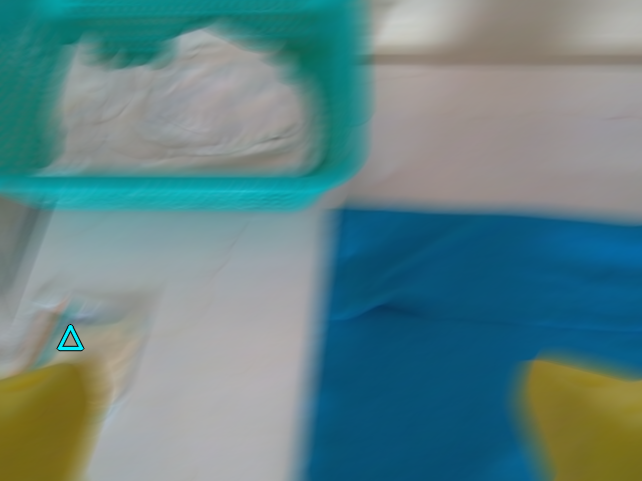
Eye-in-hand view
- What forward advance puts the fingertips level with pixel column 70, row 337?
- Approximately 0.219m
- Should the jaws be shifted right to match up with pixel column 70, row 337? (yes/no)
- No
